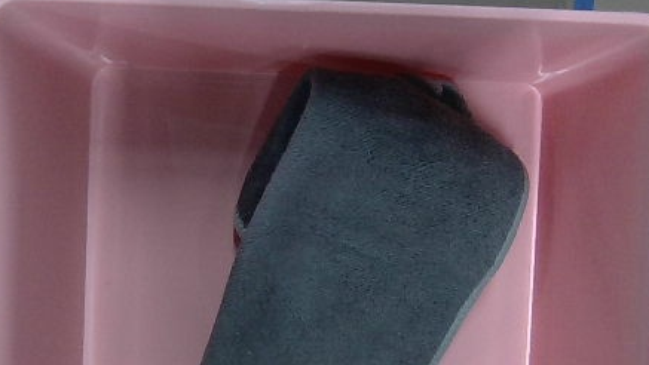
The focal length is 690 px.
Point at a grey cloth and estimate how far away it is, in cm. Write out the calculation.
Position in the image: (382, 202)
Edges: (237, 229), (478, 290)
Apparent size = √((478 - 237)² + (290 - 229)²) = 249 px
Physical size ≈ 11.3 cm
Depth = focal length × physical size / apparent size = 690 × 11.3 / 249 = 31.3 cm
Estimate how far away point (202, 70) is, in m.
0.34
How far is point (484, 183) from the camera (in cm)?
30.6
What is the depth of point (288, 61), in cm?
32.1
